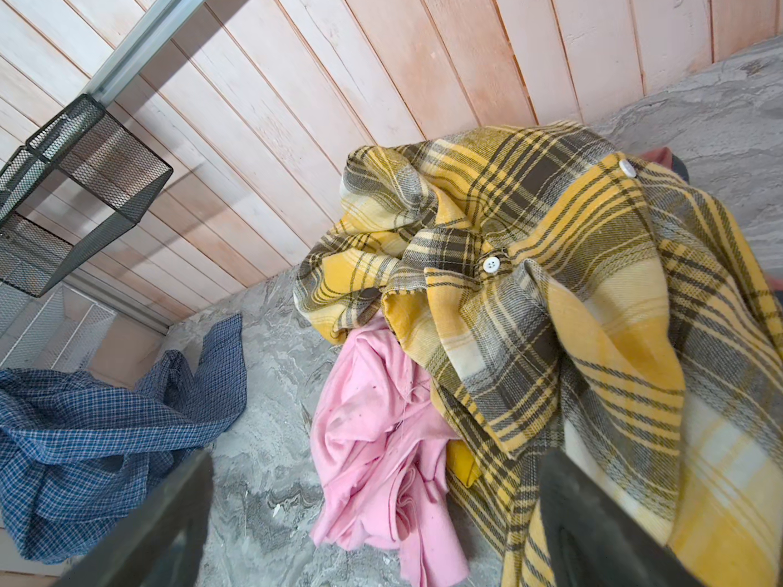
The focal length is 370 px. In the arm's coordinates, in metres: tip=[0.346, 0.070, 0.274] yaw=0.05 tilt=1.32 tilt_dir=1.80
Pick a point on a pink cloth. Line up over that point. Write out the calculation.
Pink cloth: pixel (383, 434)
Going straight down, the gripper lands at: (599, 583)
Error right in the picture ≈ -0.122 m
Error up in the picture ≈ 0.096 m
Picture right, in the arm's axes = (cos(yaw), sin(yaw)) = (cos(0.05), sin(0.05)) = (0.999, 0.050)
Picture up, in the arm's axes = (-sin(yaw), cos(yaw)) = (-0.050, 0.999)
Move = error right * picture right + error up * picture up = -0.122 * (0.999, 0.050) + 0.096 * (-0.050, 0.999) = (-0.127, 0.090) m
New position = tip + move = (0.346, 0.070) + (-0.127, 0.090) = (0.219, 0.160) m
Length of the move = sqrt((-0.127)^2 + 0.090^2) = 0.156 m
Lined up already (within 0.02 m)? 0.156 >= 0.02, so no
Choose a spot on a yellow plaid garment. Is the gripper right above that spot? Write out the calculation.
Yellow plaid garment: pixel (617, 351)
Going straight down, the gripper lands at: (599, 583)
Error right in the picture ≈ 0.066 m
Error up in the picture ≈ 0.068 m
Picture right, in the arm's axes = (cos(yaw), sin(yaw)) = (cos(0.05), sin(0.05)) = (0.999, 0.050)
Picture up, in the arm's axes = (-sin(yaw), cos(yaw)) = (-0.050, 0.999)
Move = error right * picture right + error up * picture up = 0.066 * (0.999, 0.050) + 0.068 * (-0.050, 0.999) = (0.063, 0.071) m
New position = tip + move = (0.346, 0.070) + (0.063, 0.071) = (0.409, 0.141) m
Length of the move = sqrt(0.063^2 + 0.071^2) = 0.095 m
Lined up (within 0.02 m)? 0.095 >= 0.02, so no
